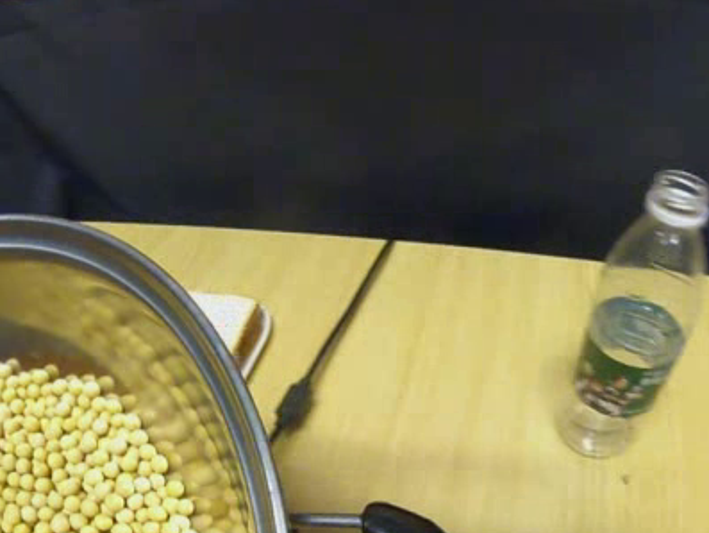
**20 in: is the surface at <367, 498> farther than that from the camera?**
No

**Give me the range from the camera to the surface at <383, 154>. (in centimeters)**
62

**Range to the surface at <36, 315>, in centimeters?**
20

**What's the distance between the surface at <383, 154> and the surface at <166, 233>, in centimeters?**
28

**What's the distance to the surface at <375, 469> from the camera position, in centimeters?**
38

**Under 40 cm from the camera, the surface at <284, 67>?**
No

